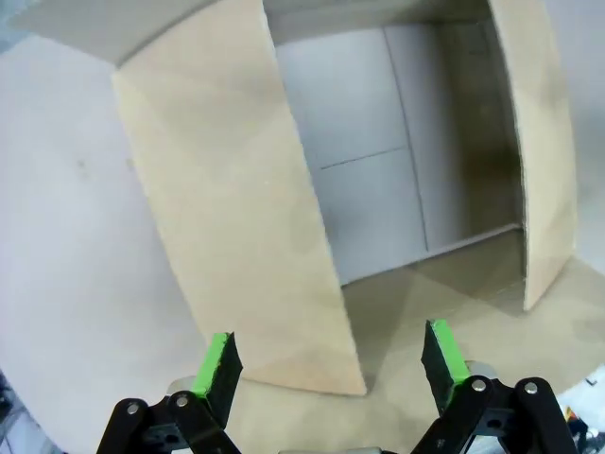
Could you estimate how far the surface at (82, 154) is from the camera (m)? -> 0.290
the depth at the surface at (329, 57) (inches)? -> 11.4
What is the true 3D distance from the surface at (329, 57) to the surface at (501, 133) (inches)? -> 8.1
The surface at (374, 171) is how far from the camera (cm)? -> 32.7
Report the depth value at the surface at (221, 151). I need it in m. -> 0.188
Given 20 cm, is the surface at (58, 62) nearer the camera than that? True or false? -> False.
